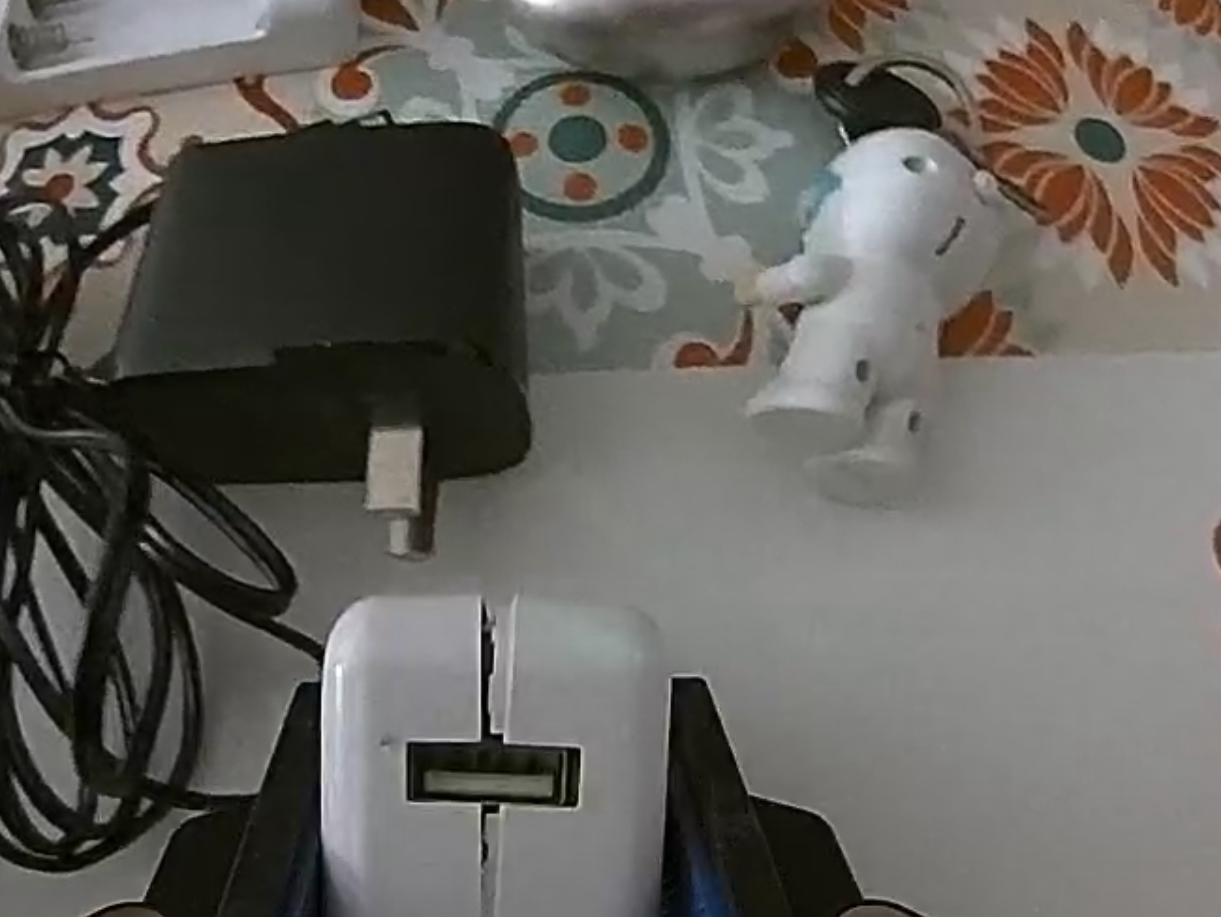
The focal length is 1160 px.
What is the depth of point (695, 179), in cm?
18.0
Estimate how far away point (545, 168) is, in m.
0.18
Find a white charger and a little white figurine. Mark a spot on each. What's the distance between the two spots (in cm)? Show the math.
White charger: at (496, 754), depth ≈ 8.8 cm
Little white figurine: at (904, 237), depth ≈ 14.3 cm
Difference in the image plane ≈ 7.3 cm
Depth difference = 14.3 - 8.8 = 5.5 cm
Total distance = √(difference in the image plane² + depth difference²) = √(7.3² + 5.5²) = 9.1 cm
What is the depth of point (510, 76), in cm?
19.4
